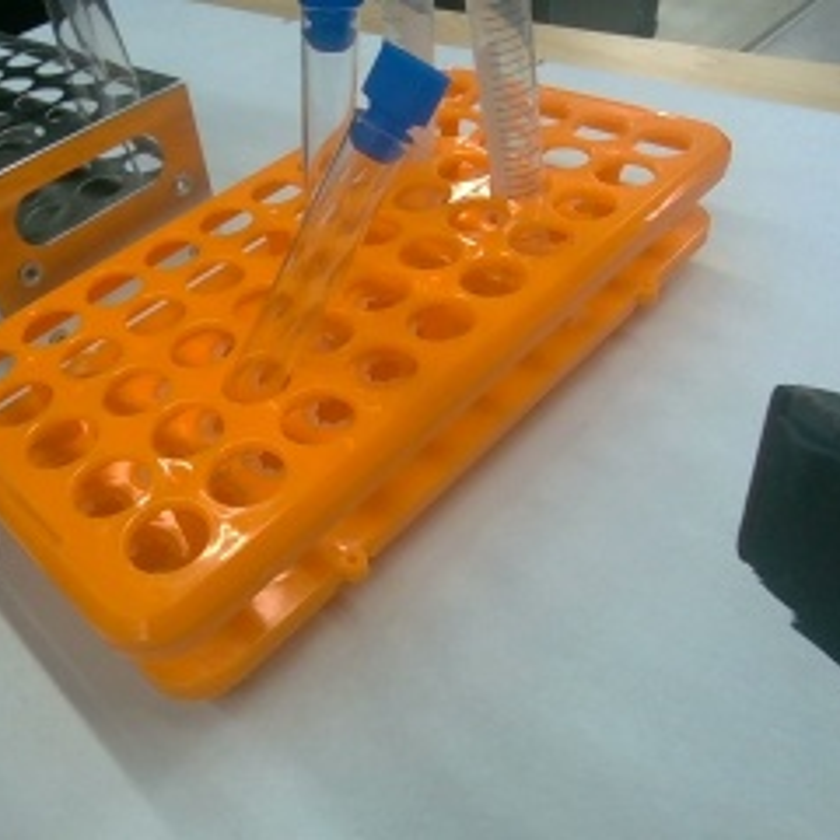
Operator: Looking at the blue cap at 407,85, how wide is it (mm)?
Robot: 14 mm
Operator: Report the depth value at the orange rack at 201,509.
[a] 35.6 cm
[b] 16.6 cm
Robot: [b] 16.6 cm
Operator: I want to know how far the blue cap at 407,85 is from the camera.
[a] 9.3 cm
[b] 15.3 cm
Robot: [b] 15.3 cm
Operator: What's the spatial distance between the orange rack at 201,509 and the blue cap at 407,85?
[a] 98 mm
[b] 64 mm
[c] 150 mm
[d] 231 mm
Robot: [a] 98 mm
